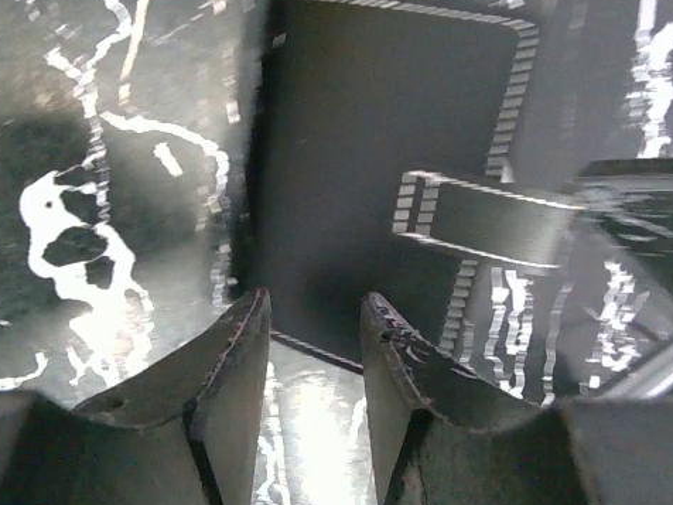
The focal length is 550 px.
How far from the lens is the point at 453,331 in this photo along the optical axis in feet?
0.503

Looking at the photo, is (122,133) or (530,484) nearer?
(530,484)

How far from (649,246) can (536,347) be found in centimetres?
14.6

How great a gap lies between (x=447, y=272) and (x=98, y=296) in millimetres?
100

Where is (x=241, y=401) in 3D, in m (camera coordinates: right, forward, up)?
(-0.015, 0.086, -0.023)

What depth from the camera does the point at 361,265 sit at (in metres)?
0.162

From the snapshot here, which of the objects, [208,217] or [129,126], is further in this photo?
[208,217]

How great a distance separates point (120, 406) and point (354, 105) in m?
0.109

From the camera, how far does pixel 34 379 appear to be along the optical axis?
155 mm

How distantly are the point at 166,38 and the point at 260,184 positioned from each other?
0.169ft

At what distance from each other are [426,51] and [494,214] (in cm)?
4.6

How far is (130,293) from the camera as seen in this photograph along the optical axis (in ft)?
0.537

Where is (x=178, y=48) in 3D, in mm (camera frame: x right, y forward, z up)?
(-44, 151, 57)

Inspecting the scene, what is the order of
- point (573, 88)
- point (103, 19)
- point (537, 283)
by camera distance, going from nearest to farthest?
1. point (103, 19)
2. point (573, 88)
3. point (537, 283)

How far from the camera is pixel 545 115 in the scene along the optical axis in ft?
0.826

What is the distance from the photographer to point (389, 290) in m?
0.159

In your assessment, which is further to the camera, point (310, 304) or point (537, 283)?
point (537, 283)

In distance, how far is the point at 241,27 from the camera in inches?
6.28

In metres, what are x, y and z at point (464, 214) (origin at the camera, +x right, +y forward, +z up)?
(0.033, 0.145, 0.010)

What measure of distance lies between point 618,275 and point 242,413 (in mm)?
309

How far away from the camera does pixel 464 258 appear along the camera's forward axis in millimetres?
147

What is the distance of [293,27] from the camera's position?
0.162 m

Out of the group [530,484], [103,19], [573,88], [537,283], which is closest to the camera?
[530,484]
